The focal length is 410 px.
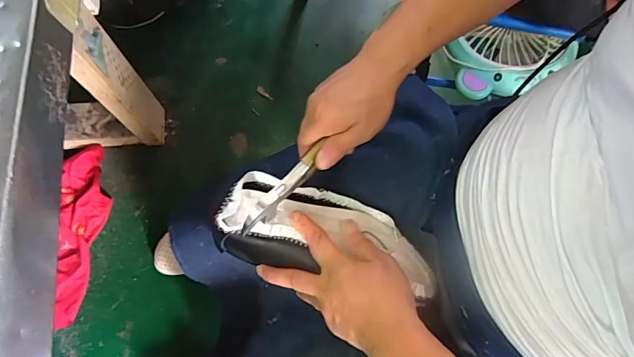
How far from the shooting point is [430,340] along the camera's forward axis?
13.86 inches

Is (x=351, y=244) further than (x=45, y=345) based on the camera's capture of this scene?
Yes

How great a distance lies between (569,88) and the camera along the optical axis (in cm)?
31.8

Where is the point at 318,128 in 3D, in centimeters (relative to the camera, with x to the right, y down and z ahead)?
(0.2, -5.0, 40.6)

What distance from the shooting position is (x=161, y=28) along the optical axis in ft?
3.739

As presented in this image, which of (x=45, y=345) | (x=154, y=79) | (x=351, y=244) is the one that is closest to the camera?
(x=45, y=345)

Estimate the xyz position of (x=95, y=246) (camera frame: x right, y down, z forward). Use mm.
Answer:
(-540, 165, 994)

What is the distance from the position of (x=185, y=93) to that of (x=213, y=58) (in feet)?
0.437

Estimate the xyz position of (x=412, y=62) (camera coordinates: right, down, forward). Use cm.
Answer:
(9.4, -11.4, 40.2)

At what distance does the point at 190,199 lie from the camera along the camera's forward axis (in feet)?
3.369

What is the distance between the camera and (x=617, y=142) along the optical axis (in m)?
0.262

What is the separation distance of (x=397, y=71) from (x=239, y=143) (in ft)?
2.372

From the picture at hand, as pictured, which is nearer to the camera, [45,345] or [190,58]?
[45,345]

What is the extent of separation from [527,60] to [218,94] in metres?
0.733

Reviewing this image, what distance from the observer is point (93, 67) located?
2.257ft

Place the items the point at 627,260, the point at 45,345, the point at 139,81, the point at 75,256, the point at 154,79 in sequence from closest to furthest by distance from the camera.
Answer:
the point at 627,260 → the point at 45,345 → the point at 139,81 → the point at 75,256 → the point at 154,79

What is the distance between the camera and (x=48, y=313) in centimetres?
32.1

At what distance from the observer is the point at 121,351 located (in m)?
0.924

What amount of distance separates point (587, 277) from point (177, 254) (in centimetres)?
42.5

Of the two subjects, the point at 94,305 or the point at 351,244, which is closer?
the point at 351,244

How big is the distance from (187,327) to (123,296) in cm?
16.6

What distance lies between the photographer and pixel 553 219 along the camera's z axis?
28.6 cm

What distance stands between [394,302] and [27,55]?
0.385 meters
